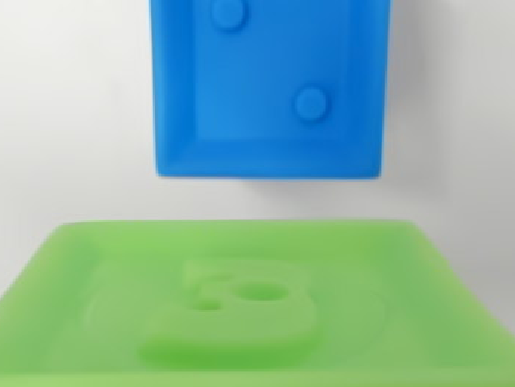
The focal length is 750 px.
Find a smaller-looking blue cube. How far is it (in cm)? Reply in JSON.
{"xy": [272, 18], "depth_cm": 17.1}
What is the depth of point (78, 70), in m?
0.22
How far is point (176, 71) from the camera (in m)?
0.17
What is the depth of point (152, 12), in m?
0.17
